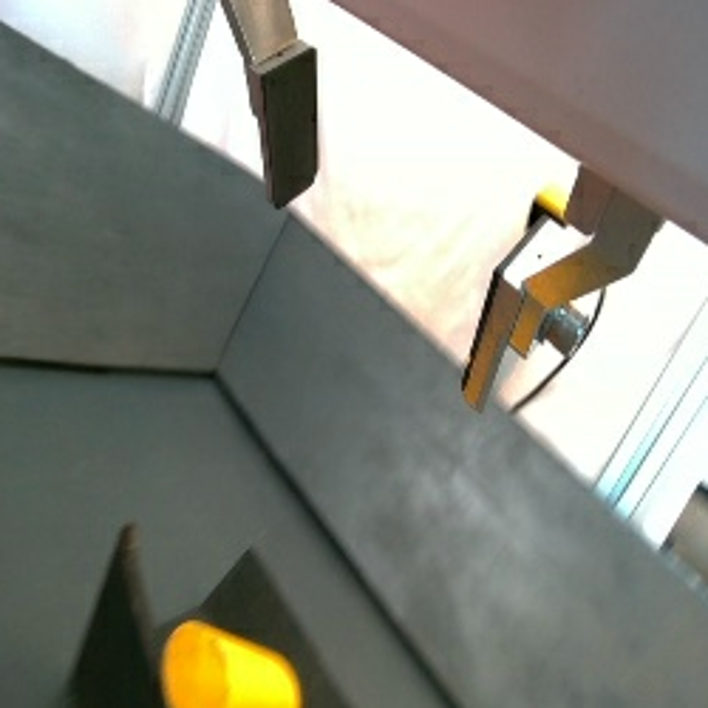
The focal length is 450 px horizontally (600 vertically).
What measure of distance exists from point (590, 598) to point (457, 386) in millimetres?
188

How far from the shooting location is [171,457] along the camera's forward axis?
367mm

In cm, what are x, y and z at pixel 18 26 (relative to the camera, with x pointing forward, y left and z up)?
(76.8, 58.8, 43.0)

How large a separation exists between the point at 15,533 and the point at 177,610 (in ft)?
0.32

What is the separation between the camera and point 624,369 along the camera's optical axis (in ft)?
1.61

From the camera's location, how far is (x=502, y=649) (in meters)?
0.35

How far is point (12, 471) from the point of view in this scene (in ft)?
0.90

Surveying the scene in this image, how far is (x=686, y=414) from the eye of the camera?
0.44 m

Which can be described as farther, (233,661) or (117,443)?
(117,443)

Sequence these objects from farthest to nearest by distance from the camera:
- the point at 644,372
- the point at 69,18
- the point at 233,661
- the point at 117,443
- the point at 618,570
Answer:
the point at 69,18 → the point at 644,372 → the point at 618,570 → the point at 117,443 → the point at 233,661

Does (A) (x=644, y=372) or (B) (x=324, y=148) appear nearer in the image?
(A) (x=644, y=372)

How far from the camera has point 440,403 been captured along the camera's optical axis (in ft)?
1.52

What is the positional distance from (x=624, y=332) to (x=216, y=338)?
1.500 feet

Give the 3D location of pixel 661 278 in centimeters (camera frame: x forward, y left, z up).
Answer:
(48.3, -33.4, 6.1)

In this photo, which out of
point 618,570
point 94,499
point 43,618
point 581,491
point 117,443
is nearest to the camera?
point 43,618

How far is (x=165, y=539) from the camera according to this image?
0.30 meters

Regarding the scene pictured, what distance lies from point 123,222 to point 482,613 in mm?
418

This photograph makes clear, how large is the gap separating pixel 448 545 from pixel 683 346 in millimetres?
295

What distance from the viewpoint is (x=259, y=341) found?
512 millimetres

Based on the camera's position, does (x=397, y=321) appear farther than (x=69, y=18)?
No

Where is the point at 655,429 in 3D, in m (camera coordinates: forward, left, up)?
(0.454, -0.309, -0.058)

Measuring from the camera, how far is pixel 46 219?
361 millimetres

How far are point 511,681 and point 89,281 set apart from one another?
431mm
